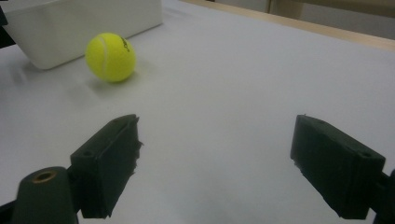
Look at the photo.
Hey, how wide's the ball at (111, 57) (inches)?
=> 2.6 in
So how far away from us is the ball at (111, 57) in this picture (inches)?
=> 10.3 in
